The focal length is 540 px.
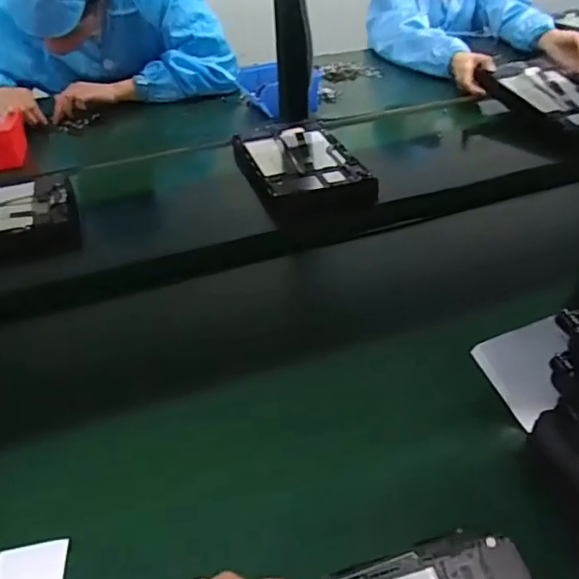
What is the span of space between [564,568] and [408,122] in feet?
4.437

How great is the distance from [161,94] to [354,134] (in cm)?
74.7

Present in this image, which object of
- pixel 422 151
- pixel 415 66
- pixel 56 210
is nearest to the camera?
pixel 56 210

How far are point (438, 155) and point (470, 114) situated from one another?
1.118 ft

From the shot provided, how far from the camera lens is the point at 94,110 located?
3.386 feet

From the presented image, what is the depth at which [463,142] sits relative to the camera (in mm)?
1063

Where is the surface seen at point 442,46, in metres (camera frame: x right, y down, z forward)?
(0.311, -0.492, 1.088)

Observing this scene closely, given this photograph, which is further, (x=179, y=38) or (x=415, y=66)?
(x=415, y=66)

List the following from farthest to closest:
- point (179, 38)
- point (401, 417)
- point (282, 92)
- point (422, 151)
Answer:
point (422, 151) → point (179, 38) → point (282, 92) → point (401, 417)

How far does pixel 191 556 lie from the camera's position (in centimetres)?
44.0

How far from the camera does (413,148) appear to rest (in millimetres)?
1563

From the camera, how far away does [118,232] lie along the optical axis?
39.41 inches

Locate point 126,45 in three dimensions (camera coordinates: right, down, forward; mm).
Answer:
(-328, -490, 1081)

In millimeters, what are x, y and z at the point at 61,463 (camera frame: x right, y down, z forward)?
(-199, 152, 469)

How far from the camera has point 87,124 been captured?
994 mm

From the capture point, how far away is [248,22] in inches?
77.43

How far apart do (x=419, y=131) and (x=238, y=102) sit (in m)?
0.668

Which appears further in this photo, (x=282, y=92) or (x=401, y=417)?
(x=282, y=92)

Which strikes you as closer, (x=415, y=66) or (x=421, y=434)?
(x=421, y=434)

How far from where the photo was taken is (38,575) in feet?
1.218

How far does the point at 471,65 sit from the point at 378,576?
3.170 feet

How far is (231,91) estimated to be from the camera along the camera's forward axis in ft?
3.529

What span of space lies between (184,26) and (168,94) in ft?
0.421
